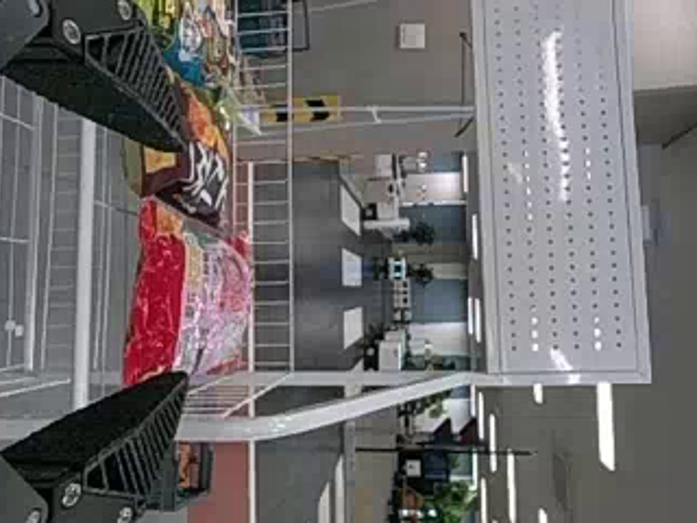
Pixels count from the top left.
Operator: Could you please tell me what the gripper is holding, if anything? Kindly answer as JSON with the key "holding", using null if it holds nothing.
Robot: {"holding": null}
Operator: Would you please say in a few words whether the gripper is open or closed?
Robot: It is open.
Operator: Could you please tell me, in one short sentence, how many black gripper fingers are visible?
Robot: There are two black gripper fingers visible.
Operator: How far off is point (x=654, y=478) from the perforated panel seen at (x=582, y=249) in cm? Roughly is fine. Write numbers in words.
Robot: three hundred twenty-three centimetres
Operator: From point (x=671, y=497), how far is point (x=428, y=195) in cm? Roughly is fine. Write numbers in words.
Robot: four hundred twenty-five centimetres
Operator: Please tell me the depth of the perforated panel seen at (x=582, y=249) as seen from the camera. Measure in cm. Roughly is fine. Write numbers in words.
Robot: fifty-five centimetres
